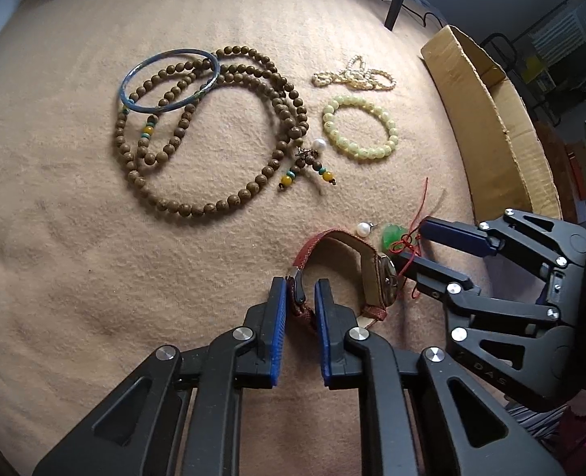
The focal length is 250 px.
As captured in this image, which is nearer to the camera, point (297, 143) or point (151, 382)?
point (151, 382)

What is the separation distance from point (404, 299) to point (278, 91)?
0.543 feet

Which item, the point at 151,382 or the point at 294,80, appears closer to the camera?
the point at 151,382

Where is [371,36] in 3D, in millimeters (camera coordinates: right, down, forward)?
(91, -233, 210)

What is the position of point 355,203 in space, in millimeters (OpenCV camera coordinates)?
(39, -22, 152)

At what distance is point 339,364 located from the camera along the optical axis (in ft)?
0.228

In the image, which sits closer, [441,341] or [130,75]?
[130,75]

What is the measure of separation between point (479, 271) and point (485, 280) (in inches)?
0.56

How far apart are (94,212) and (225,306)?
0.293ft

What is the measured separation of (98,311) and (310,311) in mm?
113

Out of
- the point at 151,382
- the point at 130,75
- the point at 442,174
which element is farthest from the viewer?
the point at 442,174

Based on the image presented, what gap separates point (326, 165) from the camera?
0.151 m

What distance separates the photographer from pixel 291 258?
0.440ft

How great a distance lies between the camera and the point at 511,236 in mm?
112

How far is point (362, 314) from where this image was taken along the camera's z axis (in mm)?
138

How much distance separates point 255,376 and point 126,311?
8.2 cm

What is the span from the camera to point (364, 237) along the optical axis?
0.150 meters

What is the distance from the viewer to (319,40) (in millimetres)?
180

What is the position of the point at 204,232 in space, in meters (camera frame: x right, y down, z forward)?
(-0.045, -0.002, 0.123)

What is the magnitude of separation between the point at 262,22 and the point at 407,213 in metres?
0.211

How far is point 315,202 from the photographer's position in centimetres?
14.4

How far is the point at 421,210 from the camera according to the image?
0.170 m

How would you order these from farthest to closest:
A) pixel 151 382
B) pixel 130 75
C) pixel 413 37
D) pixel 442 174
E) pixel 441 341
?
pixel 413 37 > pixel 442 174 > pixel 441 341 > pixel 130 75 > pixel 151 382
